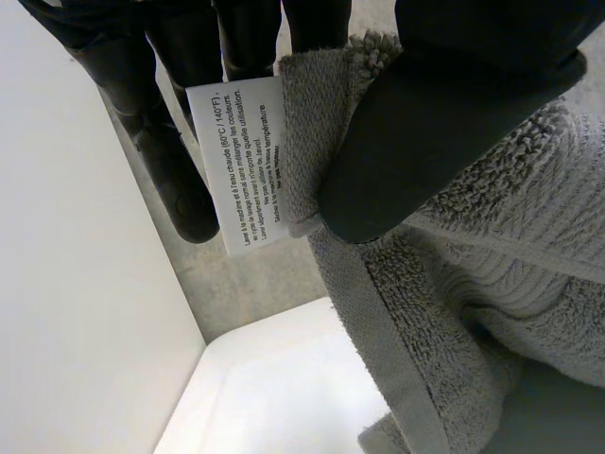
Q1. Of the two, pixel <205, 417> and pixel <45, 287>, which one is farther back?
A1. pixel <205, 417>

Q2. Estimate how far from the lens pixel <294, 427> is. [inches]
A2. 14.1

Q3. Find which of pixel <89, 219> and pixel <221, 239> lies farther from the camera.
A3. pixel <221, 239>

Q4. How far is pixel <45, 132> from me, looking through this camera in inches?
A4. 17.4

